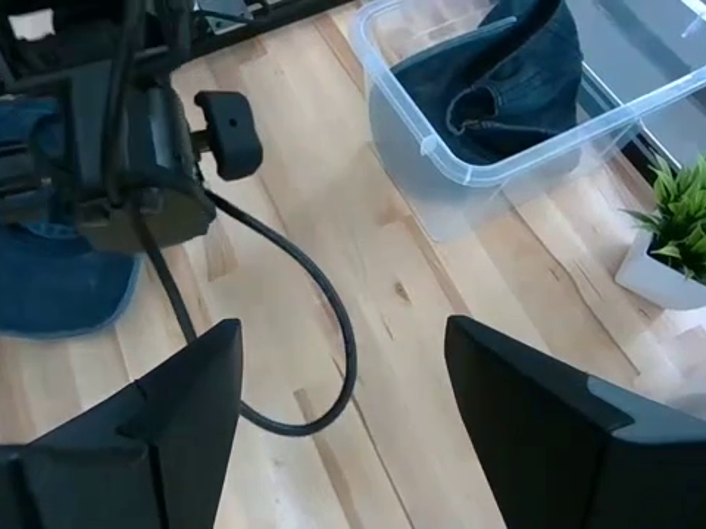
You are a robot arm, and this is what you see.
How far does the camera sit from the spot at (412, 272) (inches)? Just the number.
18.3
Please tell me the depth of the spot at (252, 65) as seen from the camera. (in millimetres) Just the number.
564
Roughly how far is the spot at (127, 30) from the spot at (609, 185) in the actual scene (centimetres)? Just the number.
47.8
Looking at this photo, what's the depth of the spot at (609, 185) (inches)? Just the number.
20.0
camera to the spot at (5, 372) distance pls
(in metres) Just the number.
0.416
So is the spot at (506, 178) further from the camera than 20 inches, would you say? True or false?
False
